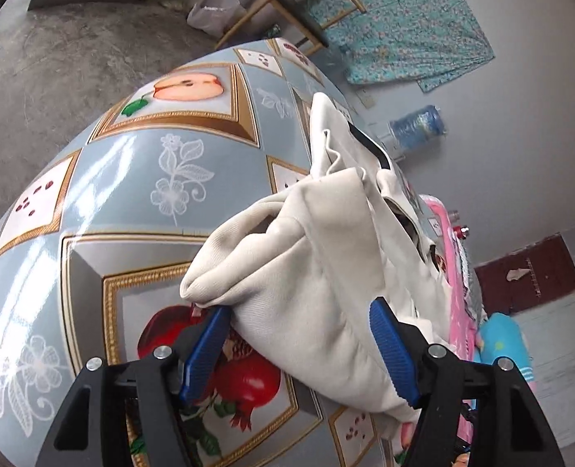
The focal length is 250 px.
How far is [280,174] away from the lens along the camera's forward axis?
197 millimetres

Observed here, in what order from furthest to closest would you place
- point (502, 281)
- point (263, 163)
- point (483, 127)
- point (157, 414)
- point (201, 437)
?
point (502, 281) → point (483, 127) → point (263, 163) → point (201, 437) → point (157, 414)

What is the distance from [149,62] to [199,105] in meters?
0.916

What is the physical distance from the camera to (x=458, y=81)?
1.354 m

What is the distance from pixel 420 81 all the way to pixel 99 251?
2.120 meters

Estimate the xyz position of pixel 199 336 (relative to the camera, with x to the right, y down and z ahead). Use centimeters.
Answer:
(-3.2, 3.7, 8.3)

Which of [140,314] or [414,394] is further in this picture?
[140,314]

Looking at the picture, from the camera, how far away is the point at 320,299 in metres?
0.122

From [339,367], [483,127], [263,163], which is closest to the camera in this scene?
[339,367]

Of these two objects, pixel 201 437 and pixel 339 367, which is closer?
pixel 201 437

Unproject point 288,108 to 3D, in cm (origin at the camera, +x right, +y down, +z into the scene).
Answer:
(0.0, -13.4, 25.1)

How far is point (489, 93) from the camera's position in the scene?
4.195 feet

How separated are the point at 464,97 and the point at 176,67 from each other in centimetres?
194.3

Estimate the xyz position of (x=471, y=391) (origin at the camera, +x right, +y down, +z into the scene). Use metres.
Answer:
(0.060, 0.052, 0.055)

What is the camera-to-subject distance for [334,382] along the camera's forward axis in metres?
0.120

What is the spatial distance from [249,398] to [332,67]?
1.881m

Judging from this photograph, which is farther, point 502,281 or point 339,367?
point 502,281

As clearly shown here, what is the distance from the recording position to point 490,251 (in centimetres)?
226.0

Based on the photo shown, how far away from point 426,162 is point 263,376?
2.169m

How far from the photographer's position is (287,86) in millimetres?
274

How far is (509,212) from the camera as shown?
1.818 m

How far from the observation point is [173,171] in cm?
12.6

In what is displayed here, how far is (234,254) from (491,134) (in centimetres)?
230.8
